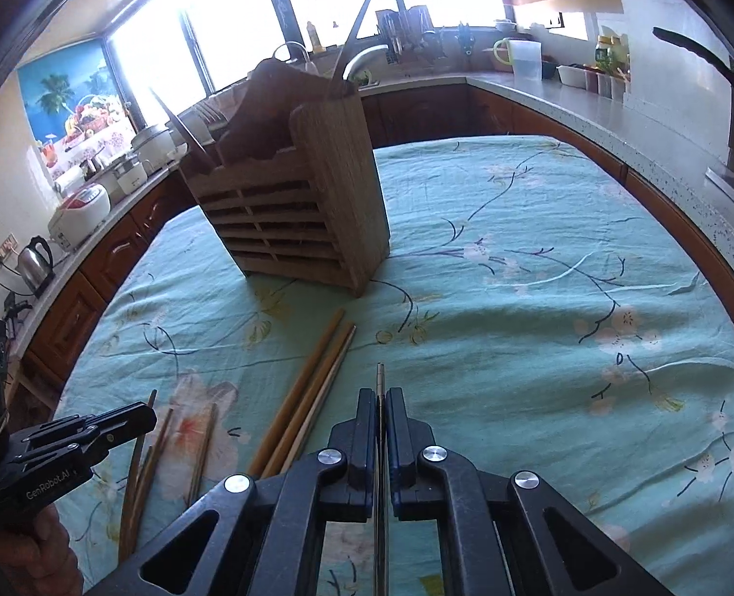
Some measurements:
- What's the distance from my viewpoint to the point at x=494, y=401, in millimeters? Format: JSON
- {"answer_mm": 142}
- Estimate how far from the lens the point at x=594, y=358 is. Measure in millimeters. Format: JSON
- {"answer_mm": 138}
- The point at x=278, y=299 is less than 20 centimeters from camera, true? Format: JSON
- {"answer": false}
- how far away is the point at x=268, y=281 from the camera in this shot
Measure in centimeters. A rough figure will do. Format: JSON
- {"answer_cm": 27}
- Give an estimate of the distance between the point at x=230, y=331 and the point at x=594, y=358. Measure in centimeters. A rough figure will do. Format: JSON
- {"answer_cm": 27}
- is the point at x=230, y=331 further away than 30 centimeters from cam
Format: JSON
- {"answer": false}
